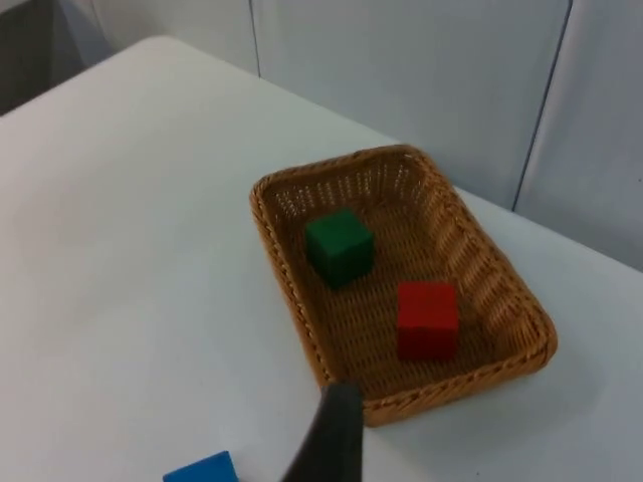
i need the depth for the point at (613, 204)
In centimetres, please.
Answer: 62.0 cm
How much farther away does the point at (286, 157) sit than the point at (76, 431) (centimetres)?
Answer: 23.1 cm
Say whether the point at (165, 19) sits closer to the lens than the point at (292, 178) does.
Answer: nope
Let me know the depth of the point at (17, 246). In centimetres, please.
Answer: 66.2 cm
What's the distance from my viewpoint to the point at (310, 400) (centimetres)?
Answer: 53.0 cm
